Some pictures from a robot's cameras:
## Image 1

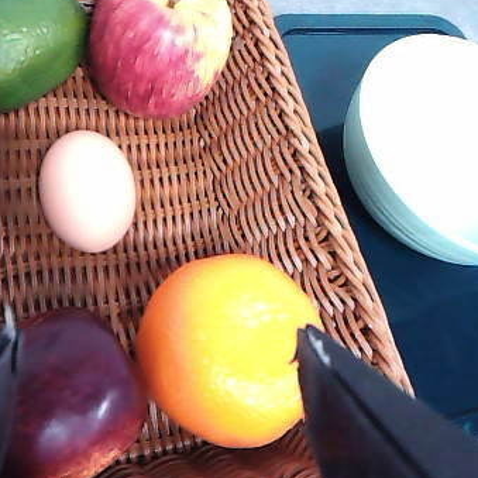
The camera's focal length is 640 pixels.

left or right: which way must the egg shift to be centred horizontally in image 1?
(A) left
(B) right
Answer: (B) right
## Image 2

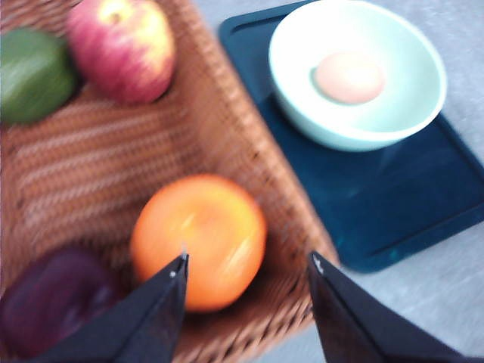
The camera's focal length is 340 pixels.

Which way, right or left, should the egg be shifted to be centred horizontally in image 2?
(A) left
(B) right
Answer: (A) left
